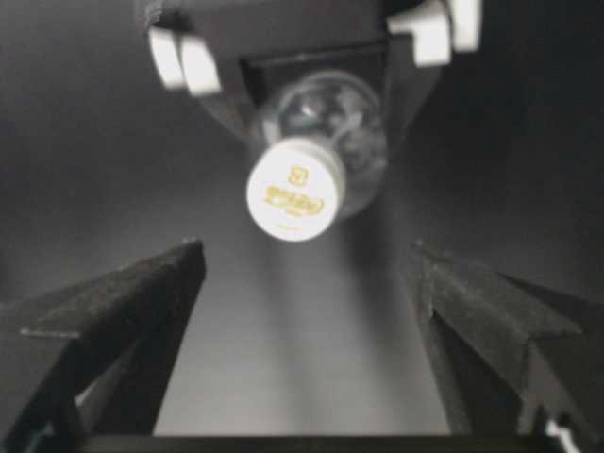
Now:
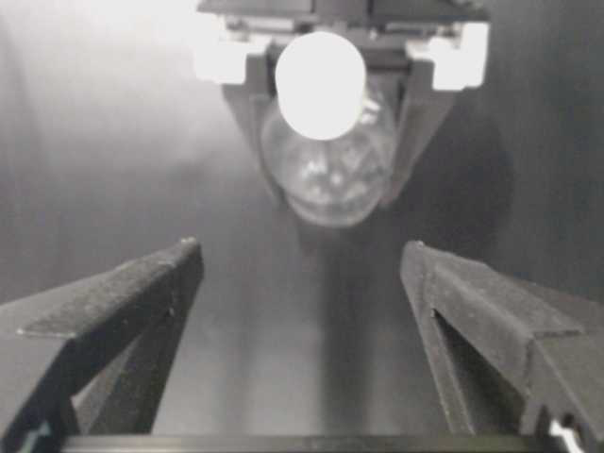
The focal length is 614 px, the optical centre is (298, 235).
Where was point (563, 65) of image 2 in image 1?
out of view
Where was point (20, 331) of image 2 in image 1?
on the gripper
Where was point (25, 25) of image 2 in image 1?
out of view
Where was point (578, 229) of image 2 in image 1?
[590, 151]
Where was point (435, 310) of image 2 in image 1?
on the gripper
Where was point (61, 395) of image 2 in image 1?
on the gripper
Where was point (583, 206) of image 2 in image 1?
[596, 125]
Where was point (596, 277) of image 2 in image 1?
out of view
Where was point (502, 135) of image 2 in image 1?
[506, 54]
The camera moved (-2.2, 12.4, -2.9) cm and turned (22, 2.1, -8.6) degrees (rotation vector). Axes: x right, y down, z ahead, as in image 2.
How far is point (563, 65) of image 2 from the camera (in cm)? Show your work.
Match in image 1: out of view, so can't triangulate
Estimated depth: about 41.6 cm
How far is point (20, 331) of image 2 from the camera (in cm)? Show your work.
Match in image 1: it moves with the camera, so can't triangulate
Estimated depth: about 9.0 cm
